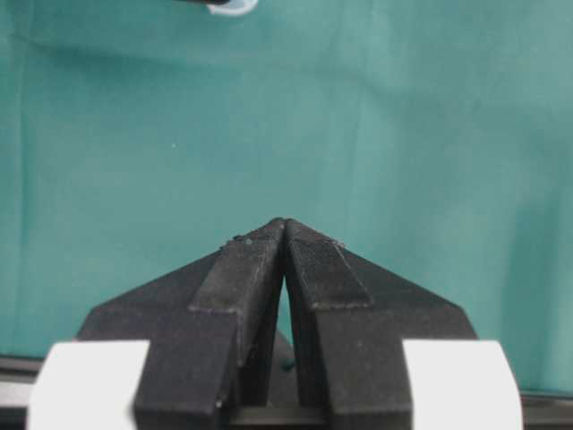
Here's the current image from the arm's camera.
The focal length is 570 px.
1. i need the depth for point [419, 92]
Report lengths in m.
The camera is 0.435 metres from point [419, 92].
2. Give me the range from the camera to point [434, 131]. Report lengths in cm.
44.1 centimetres, roughly.
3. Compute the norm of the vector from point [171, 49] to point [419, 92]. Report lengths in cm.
That's roughly 18.9 centimetres.
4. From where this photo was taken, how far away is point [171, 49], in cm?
Looks like 41.3 centimetres.
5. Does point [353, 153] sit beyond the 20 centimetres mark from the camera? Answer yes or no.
Yes.
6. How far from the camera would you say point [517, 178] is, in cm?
It's roughly 45.3 centimetres from the lens.
